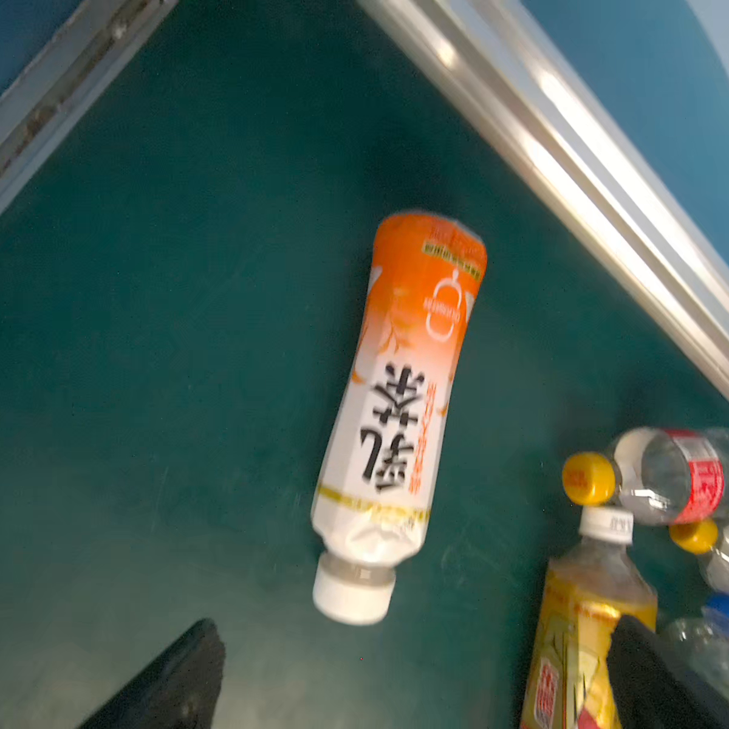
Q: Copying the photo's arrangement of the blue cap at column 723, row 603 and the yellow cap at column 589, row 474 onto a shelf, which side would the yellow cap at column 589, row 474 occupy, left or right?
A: left
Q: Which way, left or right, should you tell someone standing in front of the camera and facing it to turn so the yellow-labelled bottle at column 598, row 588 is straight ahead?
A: left
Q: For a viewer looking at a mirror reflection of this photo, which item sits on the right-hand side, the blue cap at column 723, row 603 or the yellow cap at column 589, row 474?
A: the yellow cap
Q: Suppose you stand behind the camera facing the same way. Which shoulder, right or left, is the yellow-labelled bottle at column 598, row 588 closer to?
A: right
